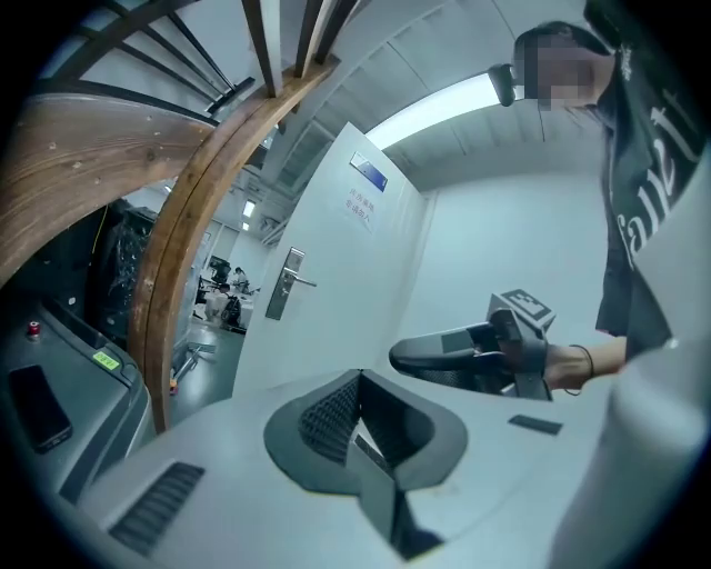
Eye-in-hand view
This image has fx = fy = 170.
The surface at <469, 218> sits 1.04 m from the camera.
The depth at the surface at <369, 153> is 0.93 m.
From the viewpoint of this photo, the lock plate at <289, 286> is 0.76 m away.
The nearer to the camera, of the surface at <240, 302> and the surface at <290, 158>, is the surface at <290, 158>.
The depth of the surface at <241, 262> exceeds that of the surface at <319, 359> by 3.50 m.
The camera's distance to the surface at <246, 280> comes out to 4.22 m.
